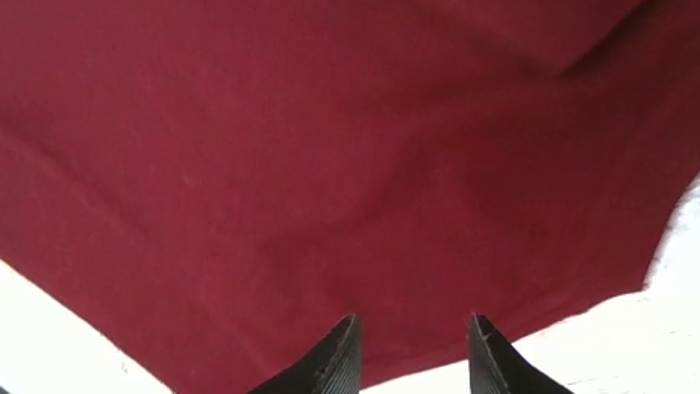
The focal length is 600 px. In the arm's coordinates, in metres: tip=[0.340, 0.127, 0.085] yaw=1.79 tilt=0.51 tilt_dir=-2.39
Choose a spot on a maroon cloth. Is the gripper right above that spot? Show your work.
Maroon cloth: pixel (244, 112)
Spot straight below the gripper: (468, 227)
Error right in the picture ≈ -0.083 m
Error up in the picture ≈ 0.035 m
Picture right, in the arm's axes = (cos(yaw), sin(yaw)) = (cos(1.79), sin(1.79)) = (-0.217, 0.976)
Picture up, in the arm's axes = (-sin(yaw), cos(yaw)) = (-0.976, -0.217)
Move = error right × picture right + error up × picture up = -0.083 × (-0.217, 0.976) + 0.035 × (-0.976, -0.217) = (-0.016, -0.089) m
Target = tip + move = (0.340, 0.127) + (-0.016, -0.089) = (0.324, 0.038) m
Distance to move = √((-0.016)² + (-0.089)²) = 0.090 m
Lined up (within 0.02 m)? 0.090 ≥ 0.02, so no
